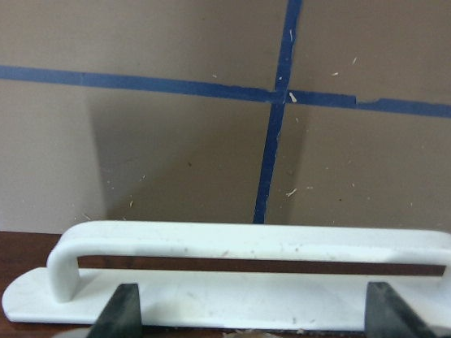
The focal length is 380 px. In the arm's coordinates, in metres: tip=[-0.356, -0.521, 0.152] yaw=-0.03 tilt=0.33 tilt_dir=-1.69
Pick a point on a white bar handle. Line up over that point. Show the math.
White bar handle: at (258, 244)
Spot straight below the gripper: (248, 143)
Offset right in the image ≈ 0.002 m
Offset up in the image ≈ 0.024 m (measured parallel to the ground, though from here the point appears below the landing spot)
Image right, in the arm's axes = (cos(yaw), sin(yaw)) = (cos(-0.03), sin(-0.03)) = (1.000, -0.030)
Image up, in the arm's axes = (-sin(yaw), cos(yaw)) = (0.030, 1.000)
Move = offset right × image right + offset up × image up = 0.002 × (1.000, -0.030) + 0.024 × (0.030, 1.000) = (0.003, 0.024) m
New position = tip + move = (-0.356, -0.521) + (0.003, 0.024) = (-0.353, -0.497) m
Distance to move = √(0.003² + 0.024²) = 0.024 m
Lined up before moving (within 0.02 m)? 0.024 ≥ 0.02, so no
